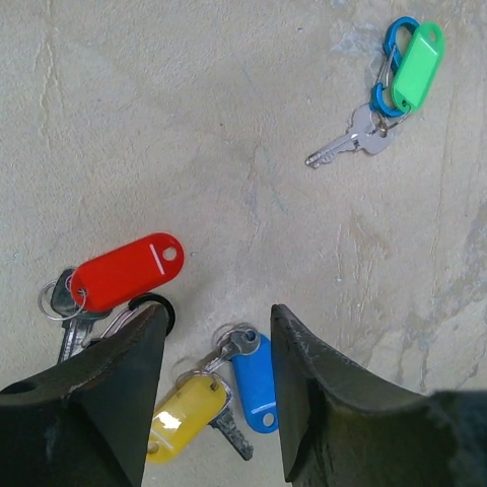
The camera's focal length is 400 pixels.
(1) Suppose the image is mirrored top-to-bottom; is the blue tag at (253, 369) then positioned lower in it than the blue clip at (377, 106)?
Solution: no
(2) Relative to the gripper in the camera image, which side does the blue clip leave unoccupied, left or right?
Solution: left
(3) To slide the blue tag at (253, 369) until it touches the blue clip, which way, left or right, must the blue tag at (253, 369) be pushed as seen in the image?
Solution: right
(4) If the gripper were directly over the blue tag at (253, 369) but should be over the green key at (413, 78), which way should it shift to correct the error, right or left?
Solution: right
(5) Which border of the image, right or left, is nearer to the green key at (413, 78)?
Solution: right
